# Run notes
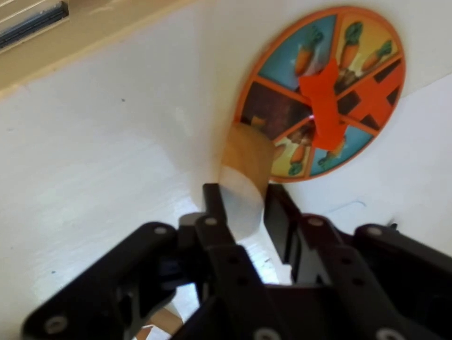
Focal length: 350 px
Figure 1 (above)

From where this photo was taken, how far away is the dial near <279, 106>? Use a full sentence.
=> The distance from the camera to the dial near <279, 106> is 6.9 in.
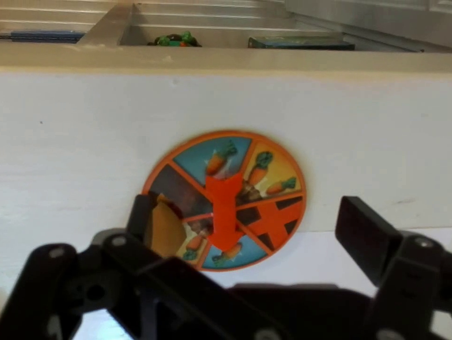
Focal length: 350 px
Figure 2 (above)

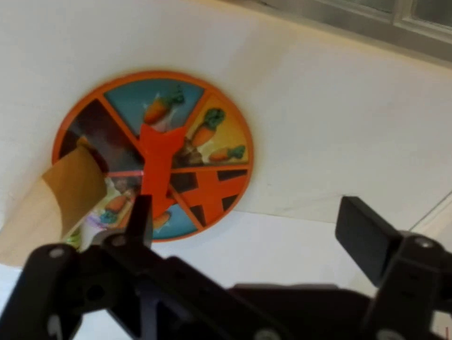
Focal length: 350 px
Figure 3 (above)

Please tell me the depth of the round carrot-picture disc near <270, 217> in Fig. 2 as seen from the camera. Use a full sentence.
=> The round carrot-picture disc near <270, 217> in Fig. 2 appears at a camera distance of 8.2 in.
